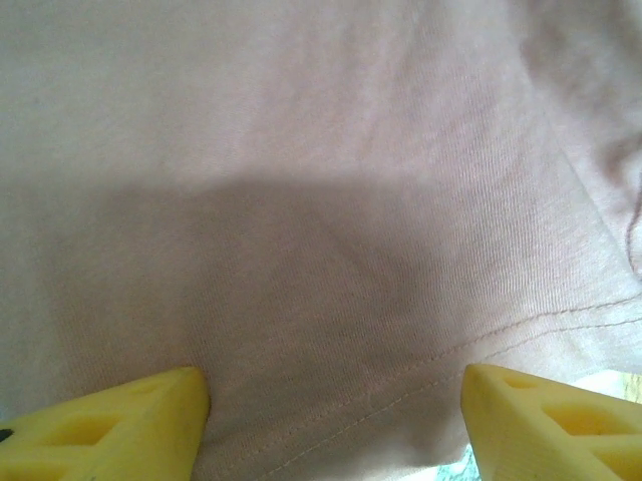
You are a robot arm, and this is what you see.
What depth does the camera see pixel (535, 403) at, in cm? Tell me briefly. The depth of pixel (535, 403) is 6.9 cm.
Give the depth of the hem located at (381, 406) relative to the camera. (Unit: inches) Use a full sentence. From where the picture was taken, the hem located at (381, 406) is about 3.9 in away.
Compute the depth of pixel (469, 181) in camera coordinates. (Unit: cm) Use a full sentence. Seen from the camera, pixel (469, 181) lies at a depth of 10.4 cm.
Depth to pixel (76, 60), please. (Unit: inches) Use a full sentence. In this image, the depth of pixel (76, 60) is roughly 3.3 in.
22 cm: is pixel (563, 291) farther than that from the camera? no
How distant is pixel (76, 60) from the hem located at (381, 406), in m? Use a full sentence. In the real scene, the hem located at (381, 406) and pixel (76, 60) are separated by 0.107 m, point to point.
